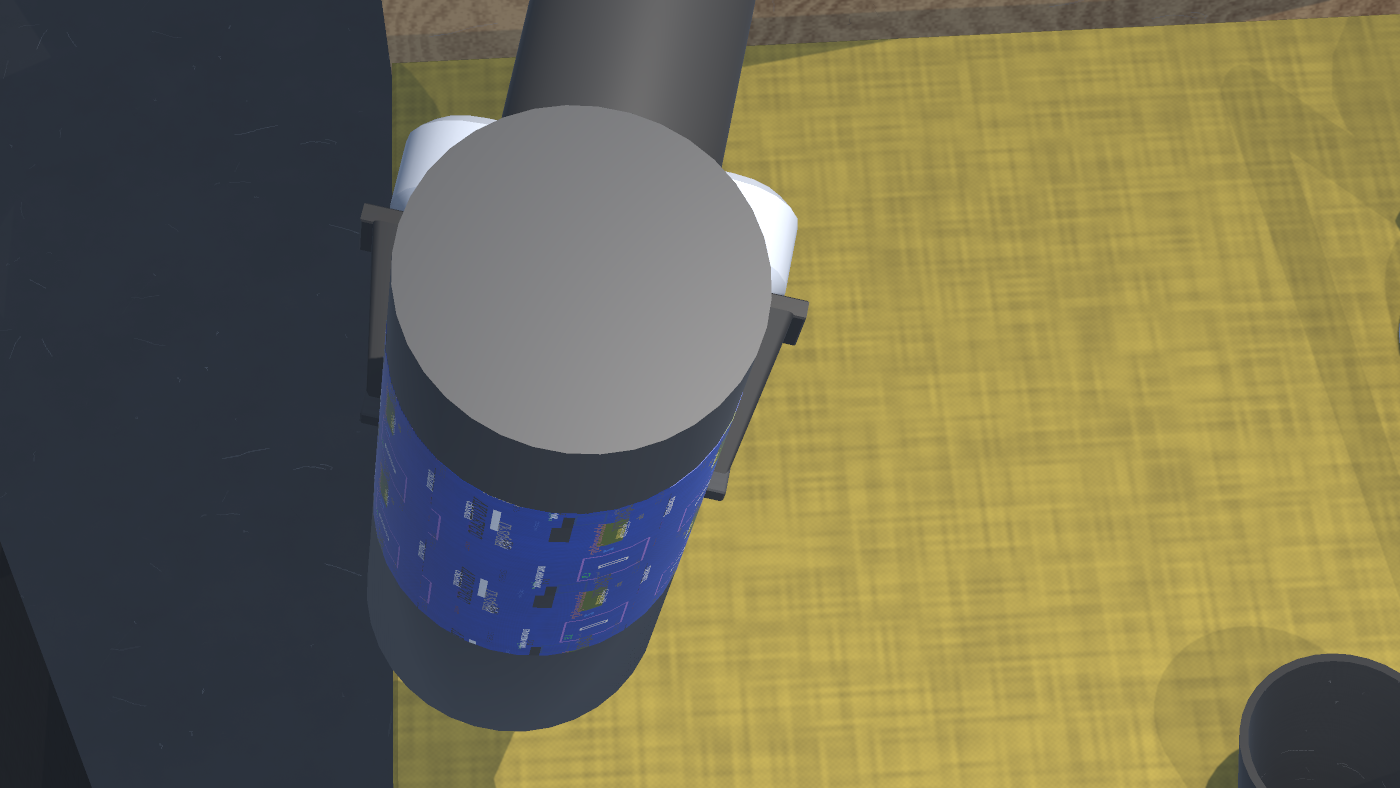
Prompt: Need depth of the bottle @ 553,405 from the camera. Answer in a sentence.
Response: I'd estimate 67.2 cm.

Prompt: In this image, is point 403,173 over 170 cm away from the camera?
Response: no

Prompt: Say how far point 403,173 is from the bottle @ 553,405. Tell me briefly.
Response: Straight line: 19.5 cm.

Prompt: How far into the scene is point 850,634, counting from the camera? Tell me briefly.
Response: 111.4 cm, roughly.

Prompt: Point 289,113 or point 1291,704: which one is nearer the camera? Answer in a sentence.
Response: It looks like point 1291,704 is nearer.

